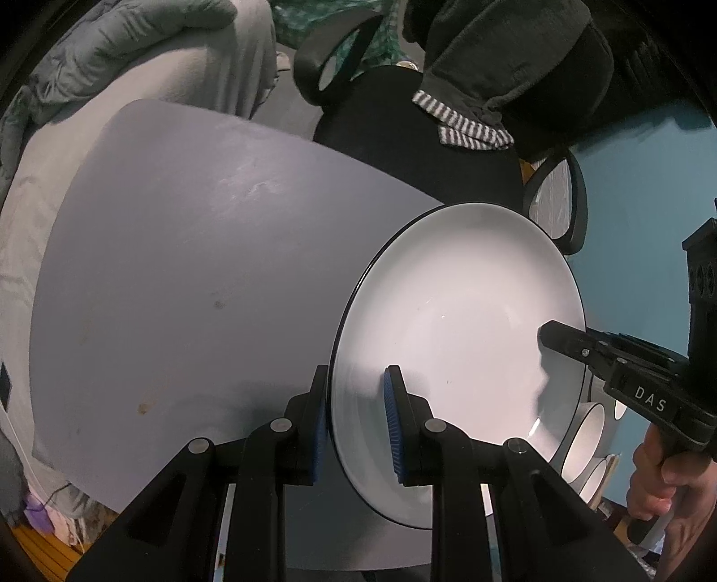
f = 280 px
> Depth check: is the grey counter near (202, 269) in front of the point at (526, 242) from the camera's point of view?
No
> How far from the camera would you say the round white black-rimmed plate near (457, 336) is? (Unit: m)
0.137 m
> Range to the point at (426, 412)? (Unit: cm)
8.7 cm
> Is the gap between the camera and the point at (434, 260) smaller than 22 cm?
Yes
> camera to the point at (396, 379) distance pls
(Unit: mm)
108 mm
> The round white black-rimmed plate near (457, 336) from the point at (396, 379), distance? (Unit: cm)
4.9 cm
